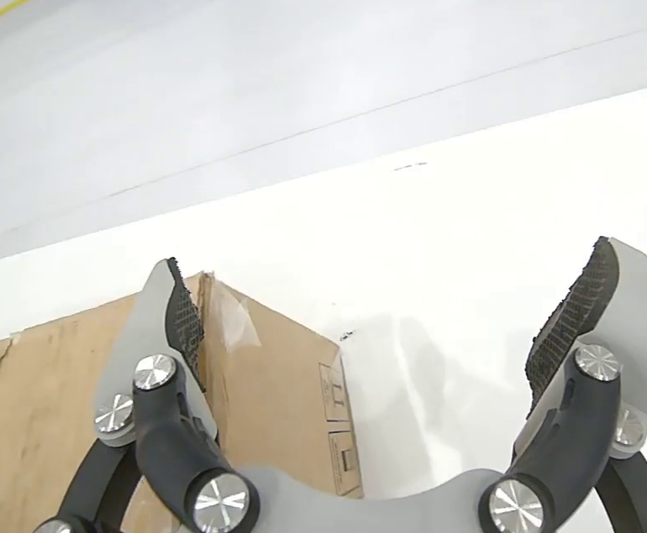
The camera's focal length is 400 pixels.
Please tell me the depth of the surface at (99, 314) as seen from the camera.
Approximately 16.6cm.
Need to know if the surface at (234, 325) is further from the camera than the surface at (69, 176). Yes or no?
No.
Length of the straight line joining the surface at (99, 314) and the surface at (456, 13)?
Approximately 141.3cm.
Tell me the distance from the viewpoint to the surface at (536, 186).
Approximately 27.4cm.
